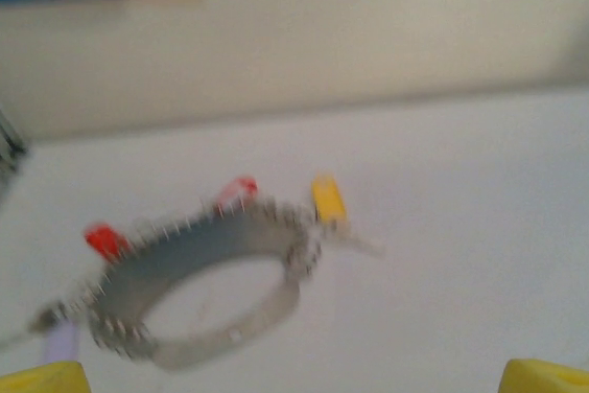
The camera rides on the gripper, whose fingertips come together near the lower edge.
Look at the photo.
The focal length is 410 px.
**Looking down the gripper's axis, how far ahead of the tips is the yellow-tagged key (centimeters)? Tell me briefly.**
Still 24.7 centimetres.

**In which direction and by how much should the end effector translate sideways to align with the yellow-tagged key (centimeters)? Tell me briefly.**
Approximately 3.2 centimetres right.

